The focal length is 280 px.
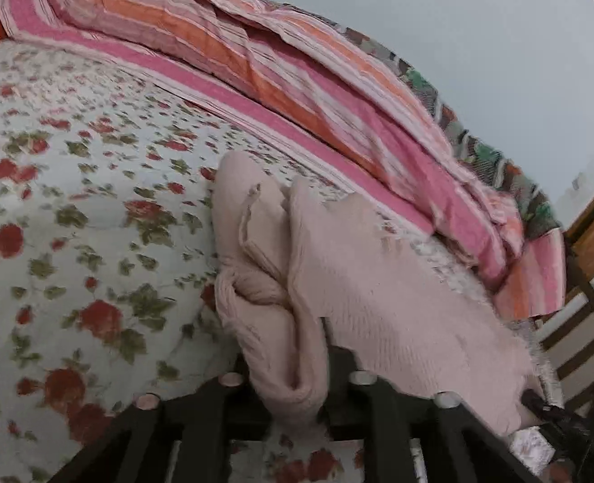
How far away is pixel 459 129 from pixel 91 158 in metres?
0.80

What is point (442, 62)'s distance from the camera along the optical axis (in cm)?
56.5

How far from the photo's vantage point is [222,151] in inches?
11.32

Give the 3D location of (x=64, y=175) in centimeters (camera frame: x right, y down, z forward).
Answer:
(-15.2, -4.6, 13.1)

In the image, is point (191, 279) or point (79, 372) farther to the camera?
point (191, 279)

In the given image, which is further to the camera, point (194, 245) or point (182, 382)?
point (194, 245)

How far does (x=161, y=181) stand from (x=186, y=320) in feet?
0.36

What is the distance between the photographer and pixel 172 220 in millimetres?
166

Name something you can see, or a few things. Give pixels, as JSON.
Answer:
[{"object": "floral bedsheet", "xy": [49, 235]}, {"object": "pale pink knit garment", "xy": [366, 285]}]

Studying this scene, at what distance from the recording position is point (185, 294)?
0.14 m

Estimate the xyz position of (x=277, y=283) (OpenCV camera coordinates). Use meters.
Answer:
(-0.009, 0.020, 0.134)

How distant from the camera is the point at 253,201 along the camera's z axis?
0.17 metres

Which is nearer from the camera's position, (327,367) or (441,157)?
(327,367)

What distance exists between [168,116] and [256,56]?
21.4 cm

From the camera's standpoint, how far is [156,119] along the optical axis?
0.825 feet

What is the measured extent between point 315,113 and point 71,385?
1.576ft

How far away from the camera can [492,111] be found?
2.015ft

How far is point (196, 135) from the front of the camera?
0.901 feet
